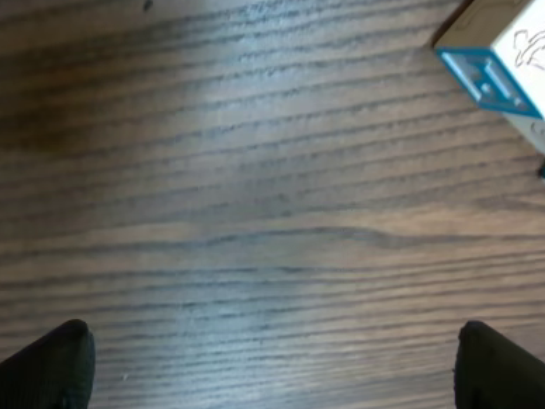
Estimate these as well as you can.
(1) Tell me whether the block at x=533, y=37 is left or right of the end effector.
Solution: right
